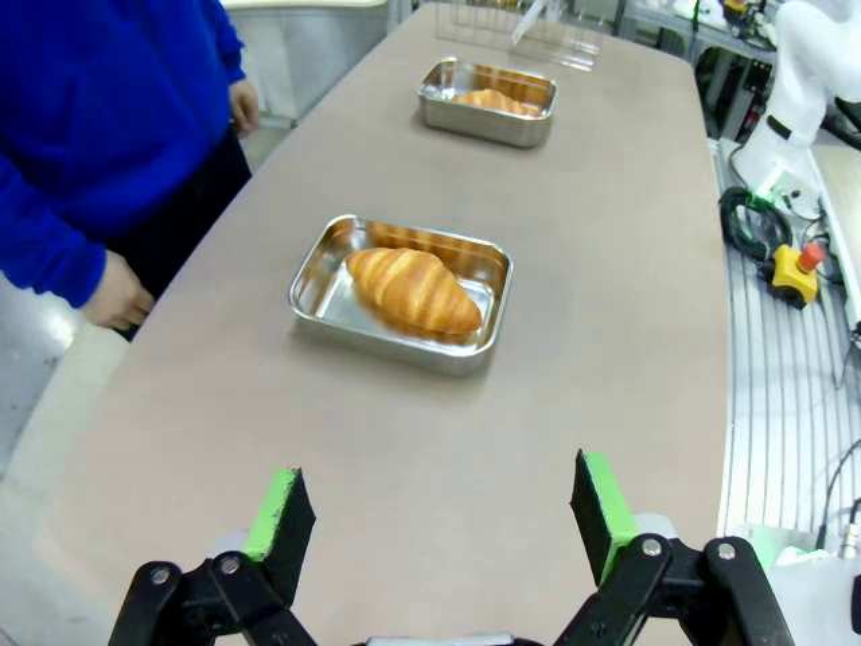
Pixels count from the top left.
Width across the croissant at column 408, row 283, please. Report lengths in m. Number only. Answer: 0.067
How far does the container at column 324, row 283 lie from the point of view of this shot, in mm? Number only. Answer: 473
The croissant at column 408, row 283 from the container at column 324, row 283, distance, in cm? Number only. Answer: 9.3
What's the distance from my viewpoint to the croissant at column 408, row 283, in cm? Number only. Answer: 43.5
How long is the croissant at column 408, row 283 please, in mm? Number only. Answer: 135
